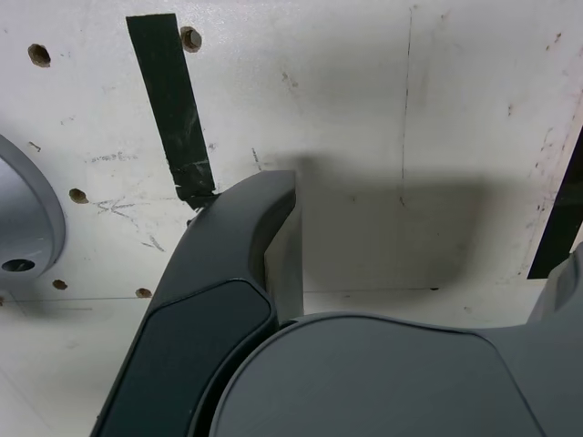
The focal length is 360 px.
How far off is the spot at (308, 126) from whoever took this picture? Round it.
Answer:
16 centimeters from the camera.
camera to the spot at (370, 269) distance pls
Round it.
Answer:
The spot at (370, 269) sits about 20 centimeters away.
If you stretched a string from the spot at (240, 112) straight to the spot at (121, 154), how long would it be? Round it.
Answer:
6 centimeters
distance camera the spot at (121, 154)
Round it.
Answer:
It's 17 centimeters away.
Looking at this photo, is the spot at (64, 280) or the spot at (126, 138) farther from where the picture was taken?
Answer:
The spot at (64, 280) lies farther out.
